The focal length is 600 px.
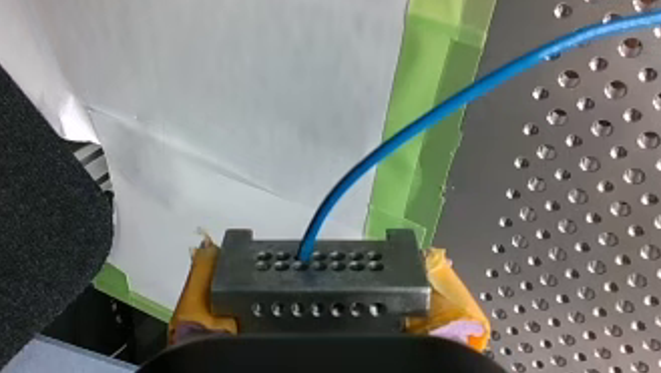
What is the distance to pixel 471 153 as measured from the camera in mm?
325

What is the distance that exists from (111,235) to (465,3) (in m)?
0.40

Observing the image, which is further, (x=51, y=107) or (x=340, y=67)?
(x=51, y=107)

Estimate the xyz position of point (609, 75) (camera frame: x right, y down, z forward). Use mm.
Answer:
(122, -49, 270)

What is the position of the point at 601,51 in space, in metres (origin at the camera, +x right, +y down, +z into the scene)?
(0.117, -0.059, 0.267)

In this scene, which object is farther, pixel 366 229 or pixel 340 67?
pixel 366 229

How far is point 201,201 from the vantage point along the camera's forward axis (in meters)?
0.48

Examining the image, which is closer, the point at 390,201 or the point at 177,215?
the point at 390,201

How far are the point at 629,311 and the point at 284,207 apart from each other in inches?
8.69

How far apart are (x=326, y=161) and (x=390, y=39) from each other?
0.320 ft

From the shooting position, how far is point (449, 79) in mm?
307

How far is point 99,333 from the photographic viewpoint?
97.0 cm

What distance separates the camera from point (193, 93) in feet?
1.38

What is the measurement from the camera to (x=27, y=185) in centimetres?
50.1

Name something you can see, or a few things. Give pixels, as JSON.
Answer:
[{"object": "drilled metal block", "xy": [322, 299]}]

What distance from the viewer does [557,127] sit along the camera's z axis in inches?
11.58

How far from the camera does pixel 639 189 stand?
29.3 cm

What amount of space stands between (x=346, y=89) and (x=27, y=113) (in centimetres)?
32.0
